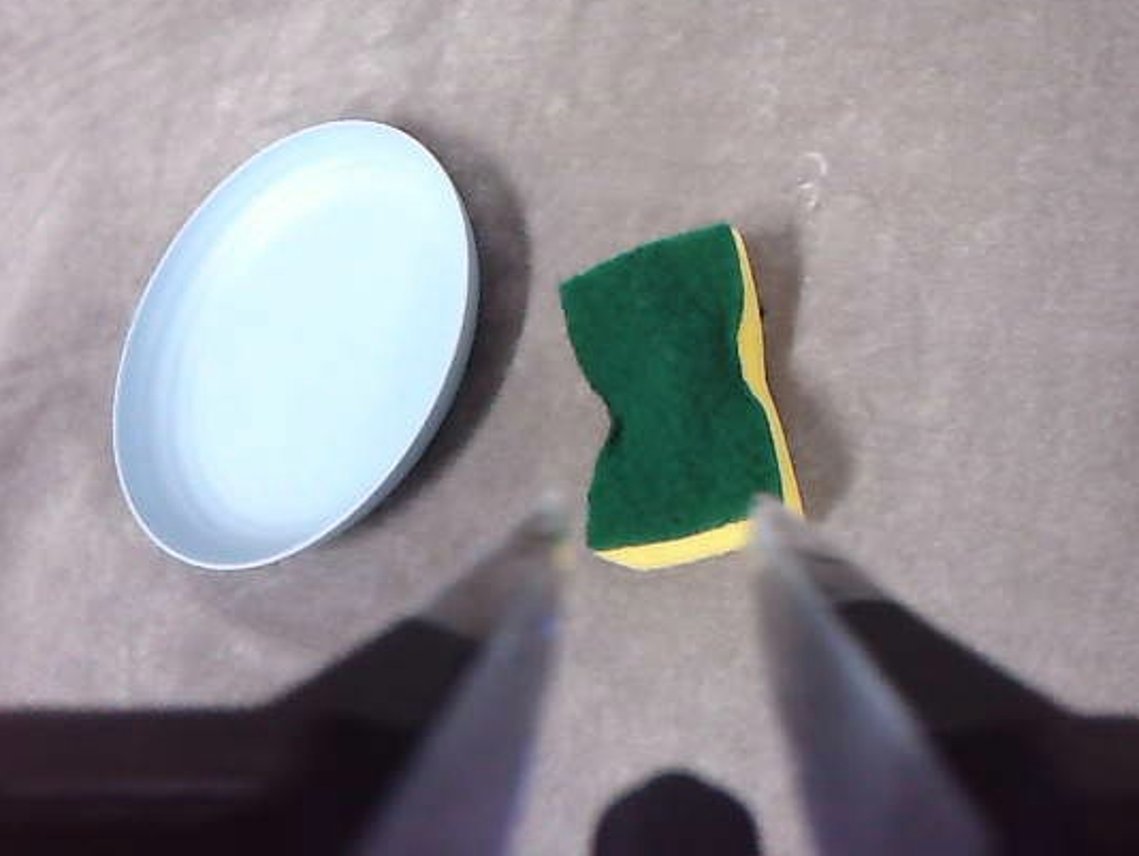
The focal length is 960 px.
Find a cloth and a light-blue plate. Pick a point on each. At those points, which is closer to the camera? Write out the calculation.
Cloth: at (992, 86), depth: about 32.4 cm
Light-blue plate: at (295, 353), depth: about 43.1 cm
Compare the depths: 32.4 < 43.1
Closer to the camera: cloth
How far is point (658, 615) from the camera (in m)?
0.320
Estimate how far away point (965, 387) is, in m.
0.296
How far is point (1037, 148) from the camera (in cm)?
31.0
